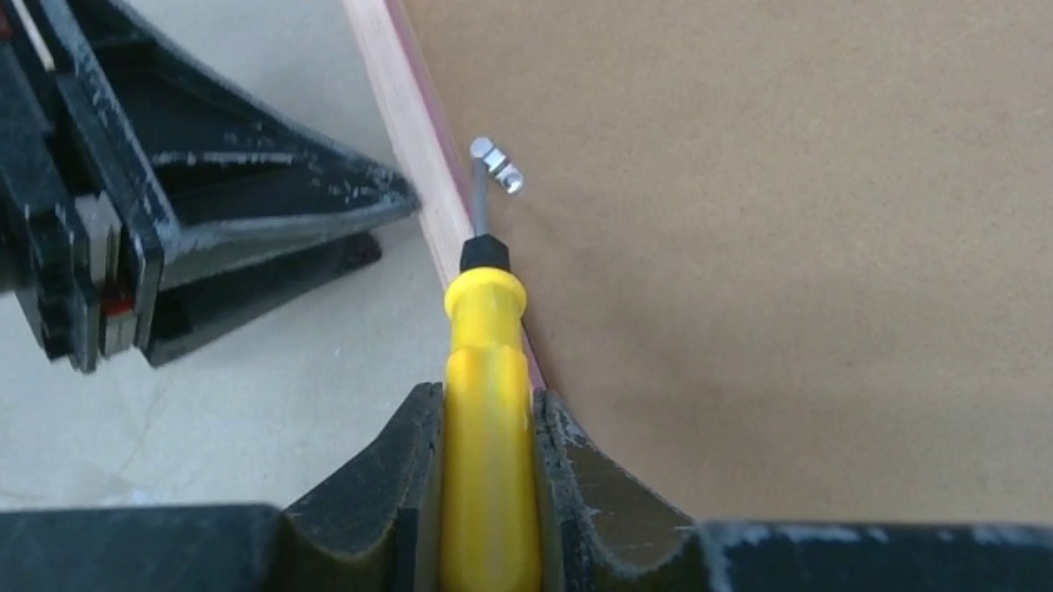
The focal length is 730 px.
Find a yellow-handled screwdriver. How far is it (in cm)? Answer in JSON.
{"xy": [492, 572], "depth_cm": 10.5}
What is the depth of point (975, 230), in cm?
18.2
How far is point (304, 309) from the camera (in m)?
0.26
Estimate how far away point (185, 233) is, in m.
0.17
